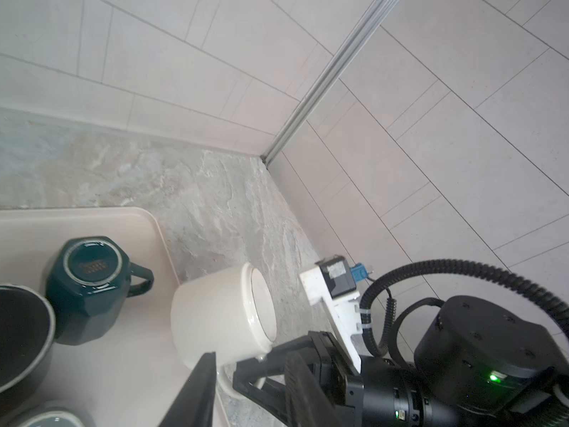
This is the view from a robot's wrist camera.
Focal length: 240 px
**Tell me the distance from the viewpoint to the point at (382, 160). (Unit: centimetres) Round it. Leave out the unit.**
65

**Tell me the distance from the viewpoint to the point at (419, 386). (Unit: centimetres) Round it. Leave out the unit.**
21

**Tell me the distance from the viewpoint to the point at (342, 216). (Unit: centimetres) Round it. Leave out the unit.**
72

